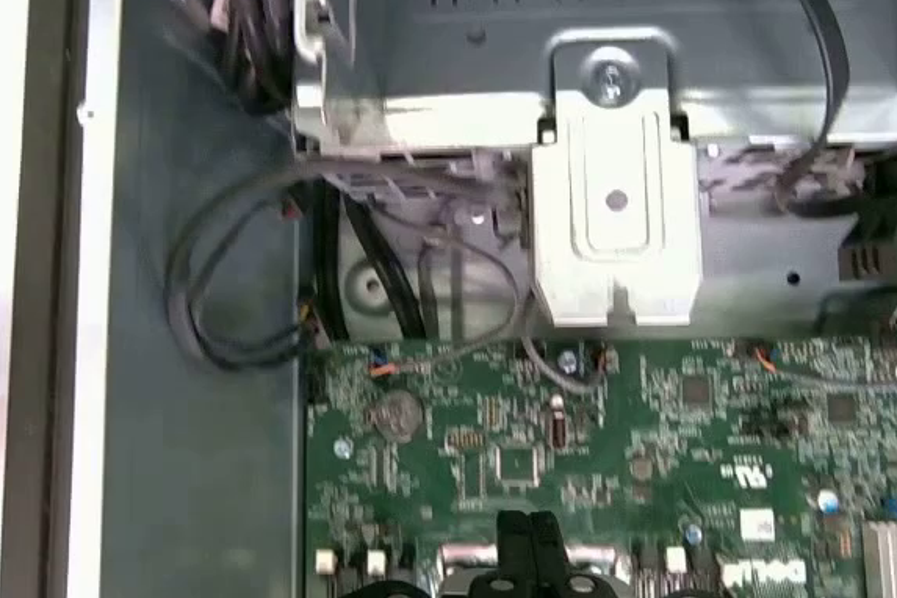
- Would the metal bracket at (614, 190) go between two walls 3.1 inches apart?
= yes
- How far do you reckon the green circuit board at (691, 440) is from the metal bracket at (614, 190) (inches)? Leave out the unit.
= 5.1
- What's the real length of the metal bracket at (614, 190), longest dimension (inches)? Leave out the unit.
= 3.1
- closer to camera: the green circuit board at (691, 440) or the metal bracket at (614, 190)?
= metal bracket
